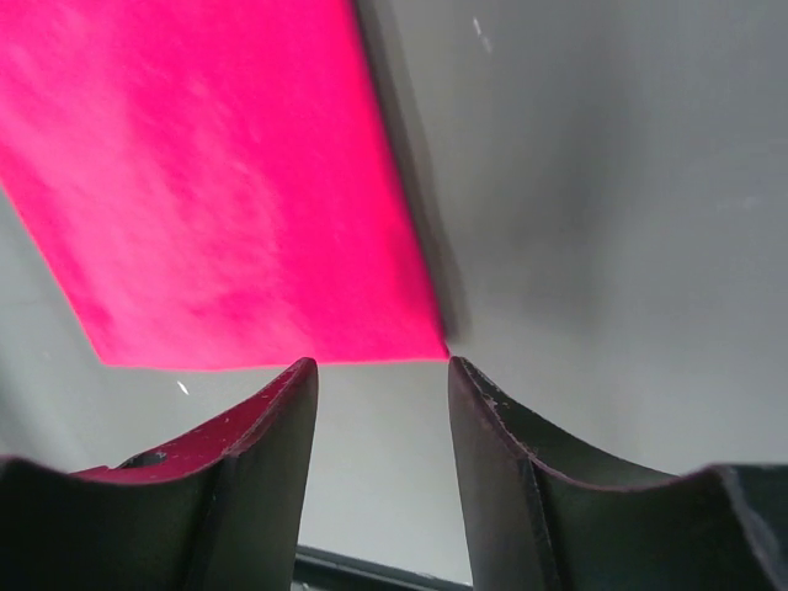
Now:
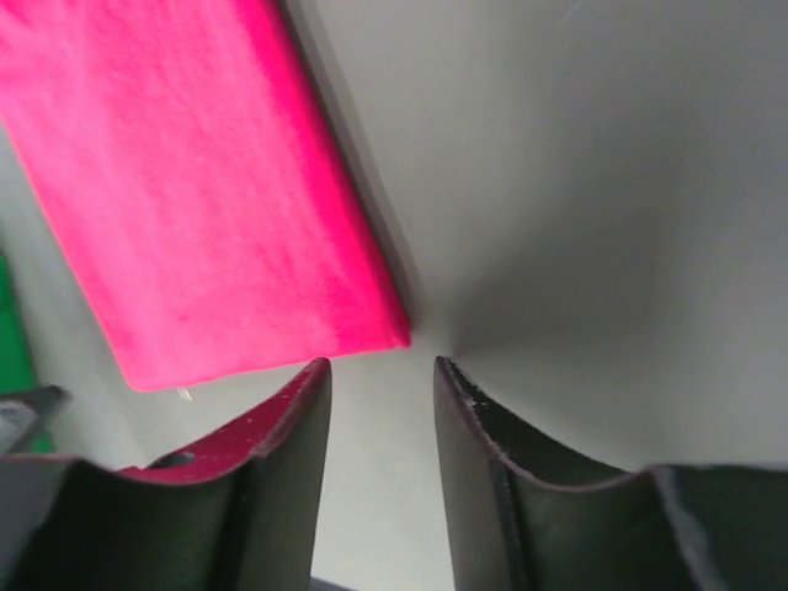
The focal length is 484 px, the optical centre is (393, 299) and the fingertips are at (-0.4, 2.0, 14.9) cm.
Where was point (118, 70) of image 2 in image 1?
[154, 64]
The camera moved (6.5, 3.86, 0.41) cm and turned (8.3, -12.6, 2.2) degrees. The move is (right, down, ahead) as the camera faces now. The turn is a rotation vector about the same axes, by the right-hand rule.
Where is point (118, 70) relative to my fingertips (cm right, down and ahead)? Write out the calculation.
In image 1: (154, 64)
Lens distortion: small
Without the rotation = (154, 64) rotated by (-8.3, 12.6, -2.2) degrees = (278, 166)
Shift in x = 278 − 118 = 160 px
Pixels from centre = 278 − 393 = -115 px
Depth = (focal length × move right − pixels from centre × move ahead) / shift = (484 × 6.5 − (-115) × 0.41) / 160 = (3146 − (-47.15)) / 160 = 3193.15 / 160 = 20.0 cm
Right of the camera ≈ -11.5 cm
Down from the camera ≈ -9.6 cm
Offset = (right, down, depth) − fingertips = (-11.5, -9.6, 20.0) − (-0.4, 2.0, 14.9) = (-11.1, -11.6, 5.1) cm
Is that point where the fingertips would close? no
